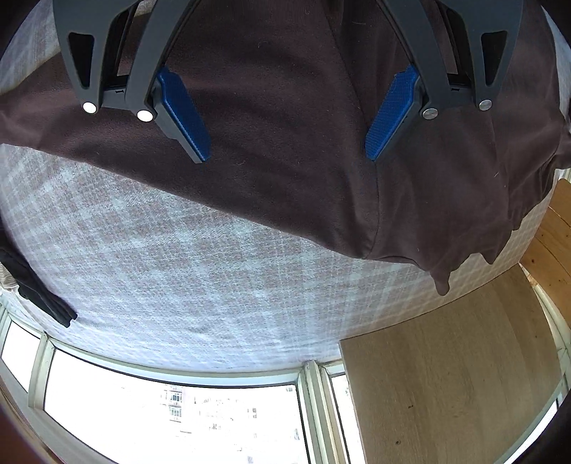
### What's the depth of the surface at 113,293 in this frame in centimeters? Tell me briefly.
Estimated at 19.3 cm.

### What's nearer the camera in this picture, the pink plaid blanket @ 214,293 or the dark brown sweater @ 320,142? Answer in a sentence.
It's the dark brown sweater.

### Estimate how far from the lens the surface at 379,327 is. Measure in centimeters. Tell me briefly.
Roughly 31.4 cm.

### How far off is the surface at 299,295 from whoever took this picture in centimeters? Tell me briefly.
22.3 cm, roughly.

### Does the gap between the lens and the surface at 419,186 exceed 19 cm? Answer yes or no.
no

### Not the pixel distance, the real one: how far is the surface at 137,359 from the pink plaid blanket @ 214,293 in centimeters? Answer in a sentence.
It comes to 36.6 cm.

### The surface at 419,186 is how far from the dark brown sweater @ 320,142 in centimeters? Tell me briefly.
Approximately 8.7 cm.

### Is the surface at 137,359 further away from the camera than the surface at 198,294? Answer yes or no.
yes

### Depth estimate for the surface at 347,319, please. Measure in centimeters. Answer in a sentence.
It's roughly 27.3 cm from the lens.

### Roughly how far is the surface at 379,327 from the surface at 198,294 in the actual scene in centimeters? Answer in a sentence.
It comes to 28.3 cm.

